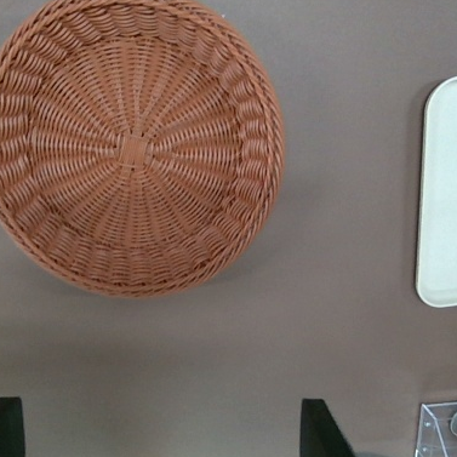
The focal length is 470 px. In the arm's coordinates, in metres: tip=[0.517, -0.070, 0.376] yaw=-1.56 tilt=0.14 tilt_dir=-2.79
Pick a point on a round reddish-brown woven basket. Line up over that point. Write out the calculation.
Round reddish-brown woven basket: at (129, 142)
Going straight down, the gripper lands at: (172, 206)
Offset right in the image ≈ -0.041 m
Offset up in the image ≈ 0.067 m
Image right, in the arm's axes = (cos(yaw), sin(yaw)) = (cos(-1.56), sin(-1.56)) = (0.011, -1.000)
Image up, in the arm's axes = (-sin(yaw), cos(yaw)) = (1.000, 0.011)
Move = offset right × image right + offset up × image up = -0.041 × (0.011, -1.000) + 0.067 × (1.000, 0.011) = (0.067, 0.042) m
Goal = tip + move = (0.517, -0.070) + (0.067, 0.042) = (0.584, -0.028) m
Distance to move = √(0.067² + 0.042²) = 0.079 m
Already lined up (within 0.02 m)? 0.079 ≥ 0.02, so no
